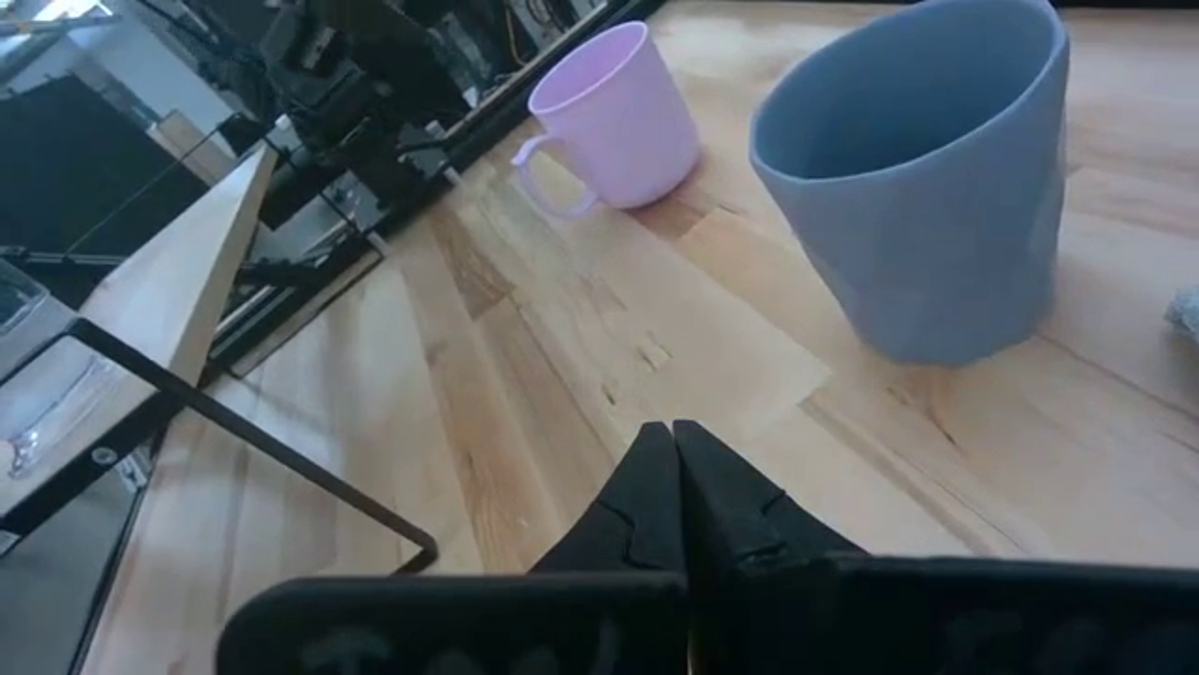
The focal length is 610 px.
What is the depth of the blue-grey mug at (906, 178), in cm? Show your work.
Physical span ≈ 8.7 cm
Endpoints: (758, 173), (1063, 184)
Span in pixels = √((1063 - 758)² + (184 - 173)²) = 305 px
Depth = focal length · physical span / span in pixels = 610 · 8.7 / 305 = 17.4 cm
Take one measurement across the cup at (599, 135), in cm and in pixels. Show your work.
Physical span ≈ 11.0 cm
Endpoints: (562, 61), (634, 205)
Span in pixels = √((634 - 562)² + (205 - 61)²) = 161 px
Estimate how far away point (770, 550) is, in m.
0.062
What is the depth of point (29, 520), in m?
0.222
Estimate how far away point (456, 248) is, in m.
0.541
